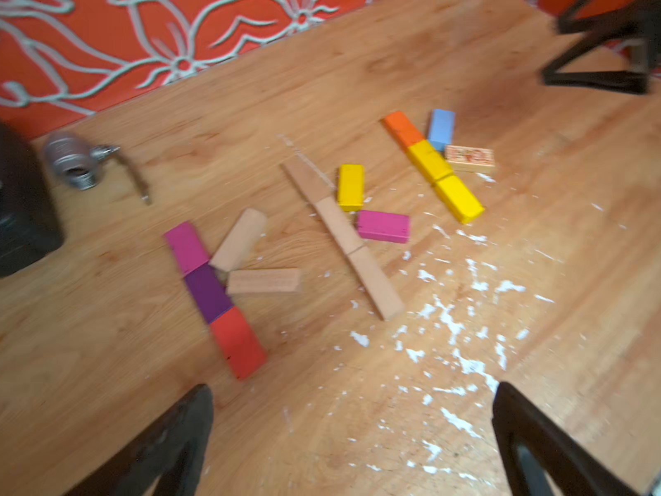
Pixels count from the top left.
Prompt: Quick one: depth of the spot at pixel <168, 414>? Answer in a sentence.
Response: That's 8.1 cm.

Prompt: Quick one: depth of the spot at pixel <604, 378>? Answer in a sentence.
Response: That's 24.9 cm.

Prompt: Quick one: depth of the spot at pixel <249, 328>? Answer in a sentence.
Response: That's 28.7 cm.

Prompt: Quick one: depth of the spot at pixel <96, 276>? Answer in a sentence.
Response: That's 33.4 cm.

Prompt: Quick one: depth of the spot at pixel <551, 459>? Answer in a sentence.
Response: That's 6.2 cm.

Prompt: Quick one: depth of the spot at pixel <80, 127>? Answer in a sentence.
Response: That's 43.6 cm.

